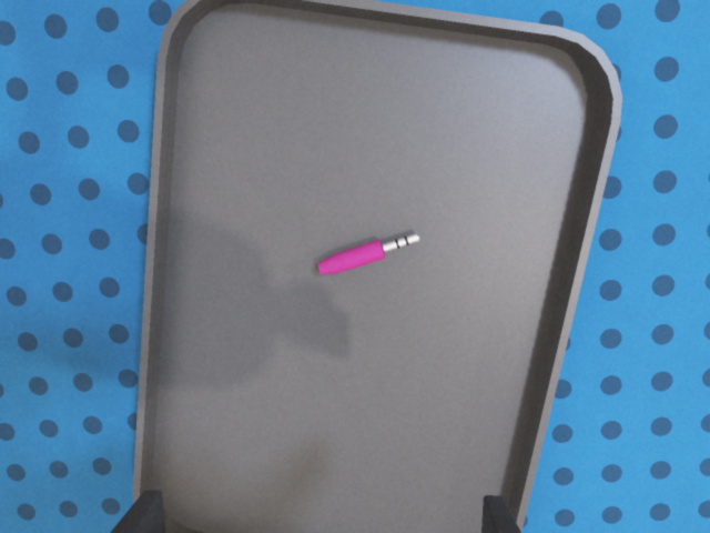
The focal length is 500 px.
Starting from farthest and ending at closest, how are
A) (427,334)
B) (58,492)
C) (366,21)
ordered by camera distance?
(58,492), (427,334), (366,21)

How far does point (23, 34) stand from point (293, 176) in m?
0.110

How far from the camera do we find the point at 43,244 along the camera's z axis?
197 millimetres

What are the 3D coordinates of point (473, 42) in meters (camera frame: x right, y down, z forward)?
(0.041, -0.077, 0.172)

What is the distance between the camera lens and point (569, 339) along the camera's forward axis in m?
0.195

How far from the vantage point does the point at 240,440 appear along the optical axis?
0.677 ft

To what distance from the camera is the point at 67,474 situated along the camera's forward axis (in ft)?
0.711

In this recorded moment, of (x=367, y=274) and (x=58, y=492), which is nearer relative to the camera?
(x=367, y=274)

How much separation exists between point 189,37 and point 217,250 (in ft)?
0.250

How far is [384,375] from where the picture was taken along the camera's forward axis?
0.649ft

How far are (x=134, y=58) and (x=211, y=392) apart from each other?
0.426 feet

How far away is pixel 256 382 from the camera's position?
0.659 ft

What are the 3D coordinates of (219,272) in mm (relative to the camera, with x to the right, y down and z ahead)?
(-52, 2, 192)

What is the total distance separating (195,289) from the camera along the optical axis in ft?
0.637

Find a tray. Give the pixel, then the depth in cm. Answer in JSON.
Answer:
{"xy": [396, 337], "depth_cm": 19.4}

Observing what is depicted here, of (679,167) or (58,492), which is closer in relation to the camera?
(679,167)

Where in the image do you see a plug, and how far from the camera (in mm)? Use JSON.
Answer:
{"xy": [363, 254], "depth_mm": 181}

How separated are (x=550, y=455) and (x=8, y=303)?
229mm

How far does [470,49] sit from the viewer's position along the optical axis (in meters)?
0.173
